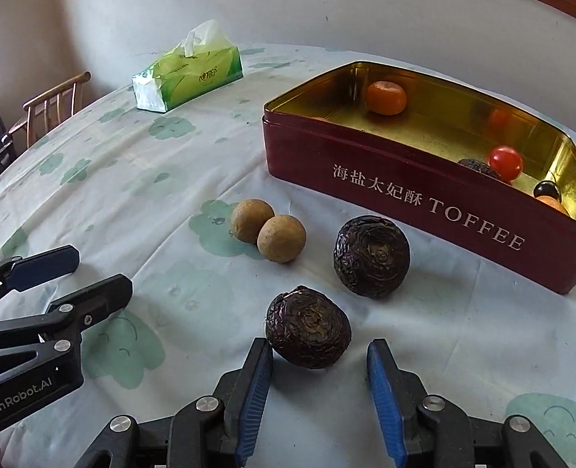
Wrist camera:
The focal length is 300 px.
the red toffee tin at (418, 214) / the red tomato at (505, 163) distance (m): 0.113
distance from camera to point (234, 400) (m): 0.076
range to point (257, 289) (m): 0.148
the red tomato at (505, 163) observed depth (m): 0.191
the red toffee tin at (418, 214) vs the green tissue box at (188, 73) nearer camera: red toffee tin
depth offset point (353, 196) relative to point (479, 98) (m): -0.047
